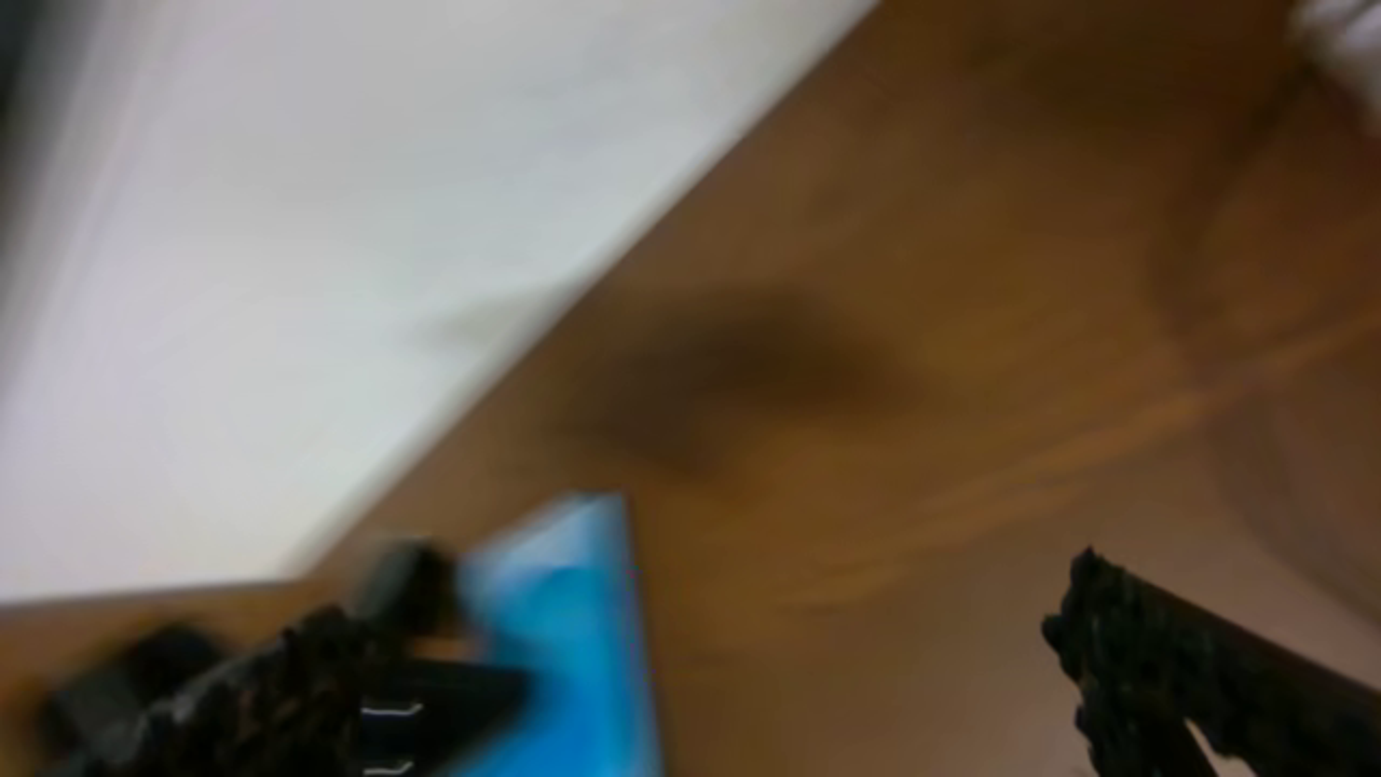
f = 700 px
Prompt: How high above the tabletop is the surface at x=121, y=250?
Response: 12.7 inches

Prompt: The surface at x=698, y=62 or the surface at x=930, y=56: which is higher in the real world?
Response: The surface at x=698, y=62

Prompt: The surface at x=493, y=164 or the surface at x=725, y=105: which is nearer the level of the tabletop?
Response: The surface at x=725, y=105

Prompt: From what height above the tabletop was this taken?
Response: 17.0 inches

